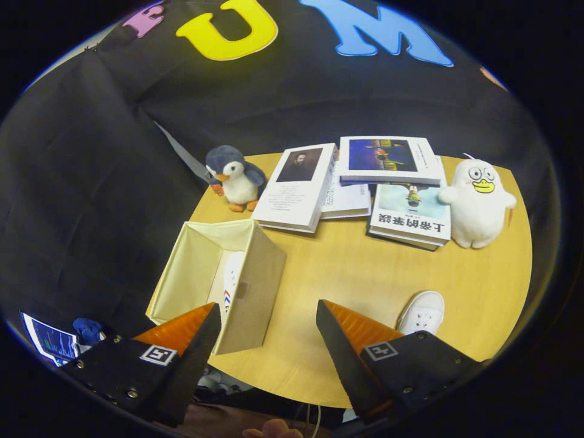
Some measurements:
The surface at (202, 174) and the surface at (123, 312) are 101.5 centimetres apart.
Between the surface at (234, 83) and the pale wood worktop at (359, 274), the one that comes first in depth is the pale wood worktop at (359, 274).
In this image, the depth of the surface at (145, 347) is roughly 5.4 centimetres.
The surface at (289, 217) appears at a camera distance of 41.5 centimetres.
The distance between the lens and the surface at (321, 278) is 40.3 centimetres.
